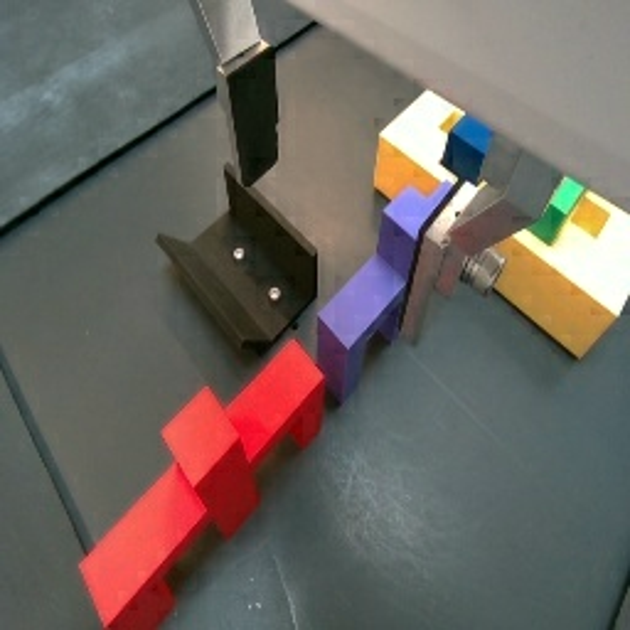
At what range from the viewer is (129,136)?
17.34 inches

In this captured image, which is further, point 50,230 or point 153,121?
point 153,121

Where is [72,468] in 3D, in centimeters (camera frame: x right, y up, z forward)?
(-17.9, -8.8, 28.9)

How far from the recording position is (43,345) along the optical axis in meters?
0.33

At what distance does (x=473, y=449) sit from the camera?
0.975 ft

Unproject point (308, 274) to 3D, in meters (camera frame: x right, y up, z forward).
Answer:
(0.001, 0.026, 0.335)

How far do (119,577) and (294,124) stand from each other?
0.39m

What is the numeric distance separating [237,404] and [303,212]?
0.21 metres

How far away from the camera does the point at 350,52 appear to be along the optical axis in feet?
1.75

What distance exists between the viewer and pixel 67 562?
249 mm

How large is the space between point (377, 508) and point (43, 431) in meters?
0.27

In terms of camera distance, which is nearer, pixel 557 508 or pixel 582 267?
pixel 557 508

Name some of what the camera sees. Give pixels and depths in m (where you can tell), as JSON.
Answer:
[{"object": "board", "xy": [520, 235]}, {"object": "fixture", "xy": [242, 267], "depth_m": 0.365}, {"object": "red bar", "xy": [212, 468], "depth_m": 0.194}]

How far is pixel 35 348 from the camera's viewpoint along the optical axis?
0.33 meters

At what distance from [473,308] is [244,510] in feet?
0.79

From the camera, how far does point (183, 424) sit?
0.20 metres

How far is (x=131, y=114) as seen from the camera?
0.44 m

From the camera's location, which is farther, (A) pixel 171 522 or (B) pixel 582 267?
(B) pixel 582 267
